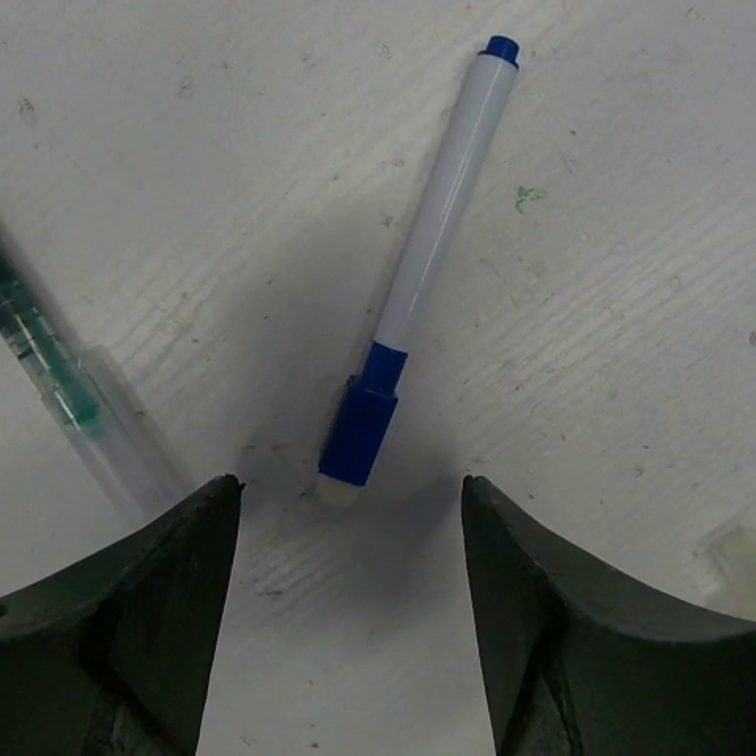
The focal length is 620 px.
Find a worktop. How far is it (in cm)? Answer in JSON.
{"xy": [630, 315], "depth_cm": 15.2}
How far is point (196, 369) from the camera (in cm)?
14.8
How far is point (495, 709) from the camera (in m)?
0.110
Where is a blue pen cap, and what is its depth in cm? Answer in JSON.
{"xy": [359, 429], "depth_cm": 14.3}
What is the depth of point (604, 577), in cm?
8.8
